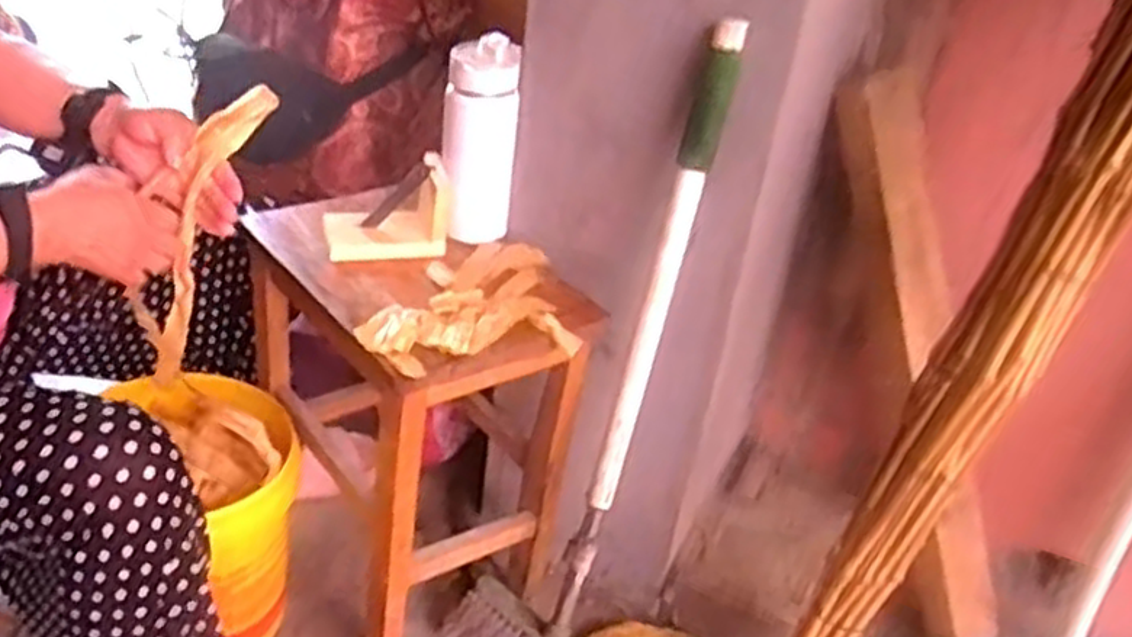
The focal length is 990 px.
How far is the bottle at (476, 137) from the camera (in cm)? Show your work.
Edges: (487, 32), (475, 244)
Actual size ≈ 20.9 cm
Apparent size = sqrt((487 - 475)^2 + (244 - 32)^2) = 212 px
Depth = focal length * actual size / apparent size = 990 * 20.9 / 212 = 97.6 cm
